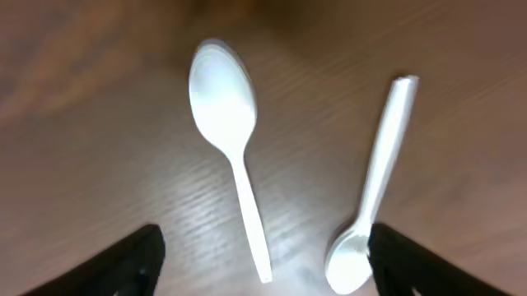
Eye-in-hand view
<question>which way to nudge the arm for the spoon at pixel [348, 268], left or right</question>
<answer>right</answer>
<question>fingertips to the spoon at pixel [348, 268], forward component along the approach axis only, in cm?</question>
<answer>6.9</answer>
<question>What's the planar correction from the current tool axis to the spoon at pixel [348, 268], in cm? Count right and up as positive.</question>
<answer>[6.4, -9.1]</answer>
